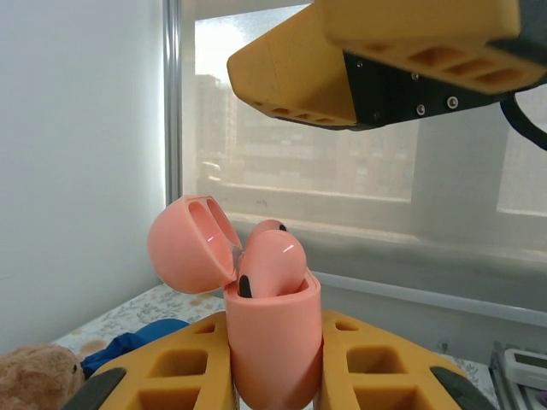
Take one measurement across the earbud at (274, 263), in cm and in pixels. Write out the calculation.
True span ≈ 1.5 cm
Endpoints: (241, 263), (306, 263)
Span in the image = 306 − 241 = 65 px
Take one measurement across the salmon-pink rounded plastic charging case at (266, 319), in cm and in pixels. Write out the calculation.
True span ≈ 5.2 cm
Endpoints: (183, 197), (316, 392)
Span in the image = √((316 − 183)² + (392 − 197)²) = 236 px
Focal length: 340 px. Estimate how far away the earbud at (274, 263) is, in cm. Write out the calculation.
Depth = focal length × true span ÷ span in the image = 340 × 1.5 ÷ 65 = 7.8 cm
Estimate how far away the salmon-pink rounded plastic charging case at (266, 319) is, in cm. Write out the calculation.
Depth = focal length × true span ÷ span in the image = 340 × 5.2 ÷ 236 = 7.5 cm
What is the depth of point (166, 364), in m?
0.070
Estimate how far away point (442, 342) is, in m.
0.700
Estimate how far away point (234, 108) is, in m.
0.819
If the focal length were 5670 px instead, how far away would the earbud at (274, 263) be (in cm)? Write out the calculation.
Depth = focal length × true span ÷ span in the image = 5670 × 1.5 ÷ 65 = 130.8 cm
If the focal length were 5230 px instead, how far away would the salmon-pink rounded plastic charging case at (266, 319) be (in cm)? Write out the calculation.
Depth = focal length × true span ÷ span in the image = 5230 × 5.2 ÷ 236 = 115.2 cm
